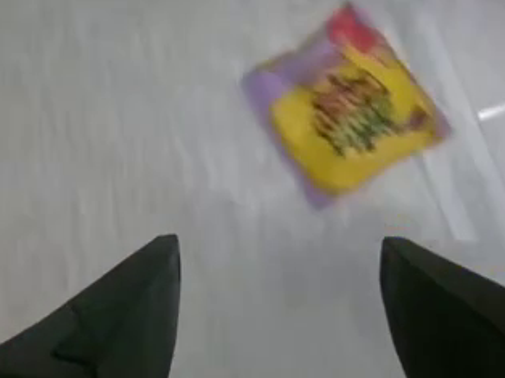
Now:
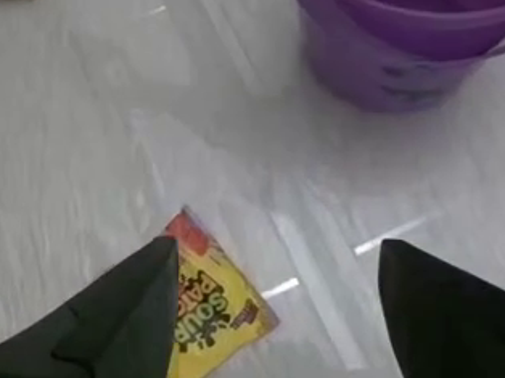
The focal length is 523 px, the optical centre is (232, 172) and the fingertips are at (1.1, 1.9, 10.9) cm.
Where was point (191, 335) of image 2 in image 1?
[350, 139]
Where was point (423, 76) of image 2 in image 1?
out of view
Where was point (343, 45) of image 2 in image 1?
out of view
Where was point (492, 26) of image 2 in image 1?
out of view
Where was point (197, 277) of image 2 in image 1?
[358, 77]
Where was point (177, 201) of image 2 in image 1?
out of view
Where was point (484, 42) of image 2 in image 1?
out of view
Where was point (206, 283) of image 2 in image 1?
[369, 85]
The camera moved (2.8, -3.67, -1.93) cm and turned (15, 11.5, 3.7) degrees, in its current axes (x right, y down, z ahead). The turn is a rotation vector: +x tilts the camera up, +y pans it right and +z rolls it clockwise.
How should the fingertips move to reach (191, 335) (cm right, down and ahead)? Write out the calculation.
Same point in image 1: (350, 139)
Lens distortion: small
With the camera's turn undone = (350, 139) rotated by (-15, -11.5, -3.7) degrees = (246, 273)
Parallax in y = 273 - 335 = -62 px
Pixels from centre = 273 - 172 = 101 px
Depth = (focal length * move down - pixels from centre * move ahead) / parallax = (523 * (-3.67) - 101 * (-1.93)) / (-62) = (-1919.41 - (-194.93)) / (-62) = -1724.48 / (-62) = 27.8 cm
Right of the camera = (x - centre x) * depth / focal length = (191 - 232) * 27.8 / 523 = -2.2 cm
Down from the camera = (y - centre y) * depth / focal length = (335 - 172) * 27.8 / 523 = 8.7 cm
Offset = (right, down, depth) - fingertips = (-2.2, 8.7, 27.8) - (1.1, 1.9, 10.9) = (-3.3, 6.8, 16.9) cm
Would the fingertips close on that exact spot? no
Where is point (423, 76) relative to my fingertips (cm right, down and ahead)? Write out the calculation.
Same point in image 1: out of view, so can't triangulate
Depth ≈ 25.7 cm
Right of the camera = (x - centre x) * depth / focal length = (423 - 232) * 25.7 / 523 = 9.4 cm
Down from the camera = (y - centre y) * depth / focal length = (76 - 172) * 25.7 / 523 = -4.7 cm
Offset = (right, down, depth) - fingertips = (9.4, -4.7, 25.7) - (1.1, 1.9, 10.9) = (8.3, -6.6, 14.8) cm
Would the fingertips close on that exact spot? no
